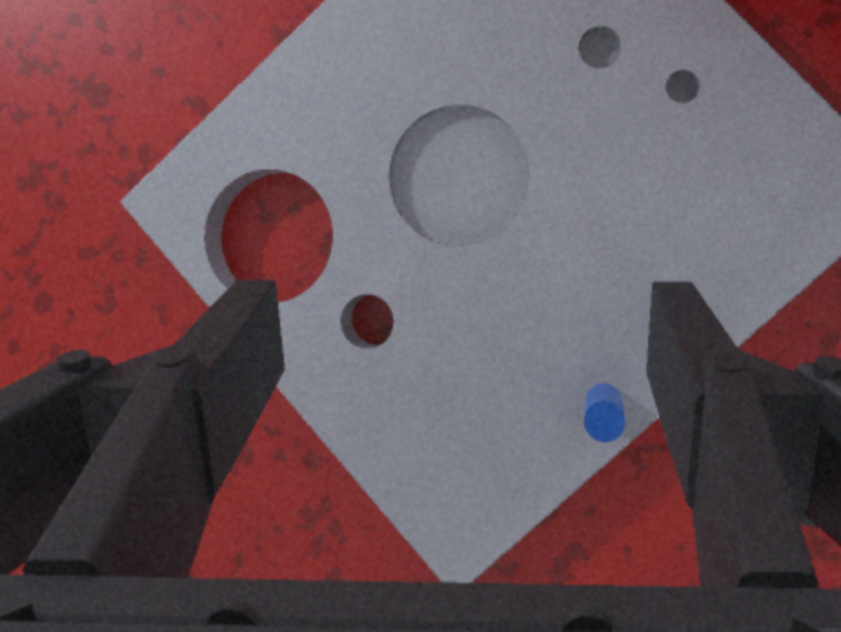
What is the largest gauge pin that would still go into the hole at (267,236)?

1.5 inches

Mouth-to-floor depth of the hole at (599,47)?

0.2 inches

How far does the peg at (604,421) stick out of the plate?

1.1 inches

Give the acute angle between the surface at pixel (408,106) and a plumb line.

90 deg

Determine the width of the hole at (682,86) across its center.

0.3 inches

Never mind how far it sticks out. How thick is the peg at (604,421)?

0.4 inches

